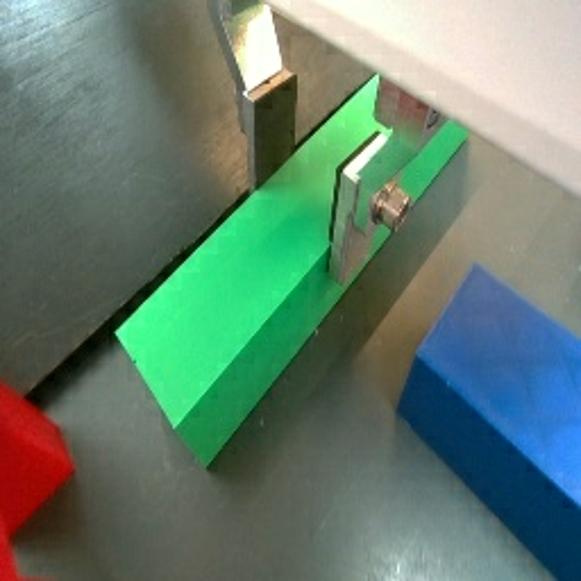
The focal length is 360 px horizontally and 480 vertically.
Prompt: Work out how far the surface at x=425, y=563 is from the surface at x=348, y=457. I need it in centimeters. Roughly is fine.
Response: Looks like 4 centimeters.

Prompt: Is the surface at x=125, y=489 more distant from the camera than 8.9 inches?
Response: No.

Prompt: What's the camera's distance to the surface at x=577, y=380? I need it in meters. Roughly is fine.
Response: Close to 0.10 meters.

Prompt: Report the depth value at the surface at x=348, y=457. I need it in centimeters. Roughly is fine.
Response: 13 centimeters, roughly.

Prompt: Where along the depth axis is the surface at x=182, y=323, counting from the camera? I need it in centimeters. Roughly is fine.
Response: It's roughly 13 centimeters from the lens.

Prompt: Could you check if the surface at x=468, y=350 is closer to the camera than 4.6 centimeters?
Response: No.

